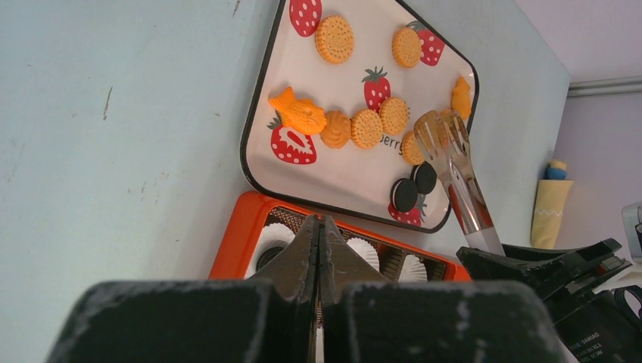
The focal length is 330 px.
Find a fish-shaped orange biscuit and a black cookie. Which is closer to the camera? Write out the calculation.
Fish-shaped orange biscuit: pixel (301, 113), depth: about 32.3 cm
Black cookie: pixel (404, 192), depth: about 43.7 cm
Compare the depths: 32.3 < 43.7
Closer: fish-shaped orange biscuit
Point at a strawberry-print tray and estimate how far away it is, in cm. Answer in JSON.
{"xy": [340, 181], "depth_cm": 38.4}
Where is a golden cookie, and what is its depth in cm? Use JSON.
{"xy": [333, 37], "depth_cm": 34.1}
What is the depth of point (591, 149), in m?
0.755
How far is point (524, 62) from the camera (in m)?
0.613
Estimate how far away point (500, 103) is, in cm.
58.2
